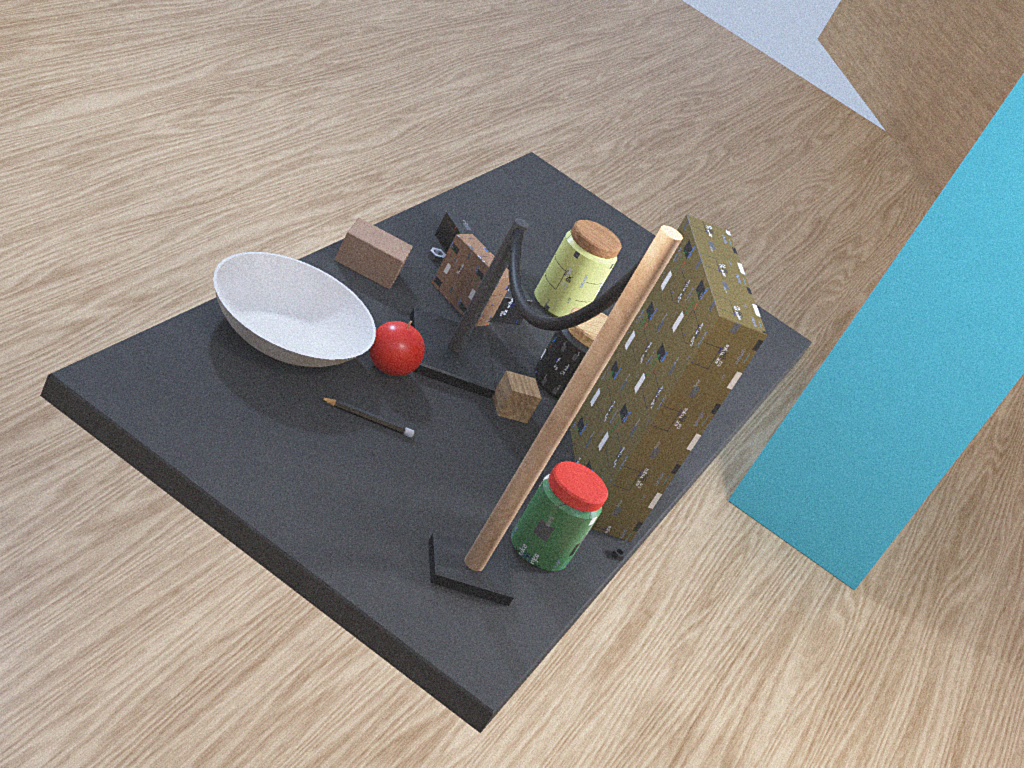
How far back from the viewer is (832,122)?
5.80 m

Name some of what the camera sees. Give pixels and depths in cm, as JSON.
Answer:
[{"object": "pencil", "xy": [370, 417], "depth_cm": 163.1}, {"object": "bowl", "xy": [292, 310], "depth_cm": 172.9}]

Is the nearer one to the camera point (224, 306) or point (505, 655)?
point (505, 655)

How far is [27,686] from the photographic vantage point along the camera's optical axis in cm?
204.6

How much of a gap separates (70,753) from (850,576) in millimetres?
1732

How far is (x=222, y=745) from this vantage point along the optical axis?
2.12 metres

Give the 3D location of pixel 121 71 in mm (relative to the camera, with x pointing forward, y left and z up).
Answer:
(3548, 891, 713)

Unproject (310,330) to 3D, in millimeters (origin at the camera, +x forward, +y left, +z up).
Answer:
(1716, 222, 59)

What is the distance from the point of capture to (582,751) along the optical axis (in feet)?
7.98

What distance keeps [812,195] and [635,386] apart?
139.06 inches

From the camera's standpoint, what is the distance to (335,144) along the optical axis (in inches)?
147.59

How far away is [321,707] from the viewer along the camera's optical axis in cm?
225.6

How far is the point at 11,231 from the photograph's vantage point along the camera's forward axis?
9.354ft

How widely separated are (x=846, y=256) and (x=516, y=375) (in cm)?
315.0

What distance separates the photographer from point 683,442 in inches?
63.19

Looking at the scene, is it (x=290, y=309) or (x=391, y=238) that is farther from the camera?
(x=391, y=238)

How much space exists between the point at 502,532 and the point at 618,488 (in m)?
0.21

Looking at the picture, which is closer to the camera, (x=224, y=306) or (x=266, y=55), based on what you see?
(x=224, y=306)
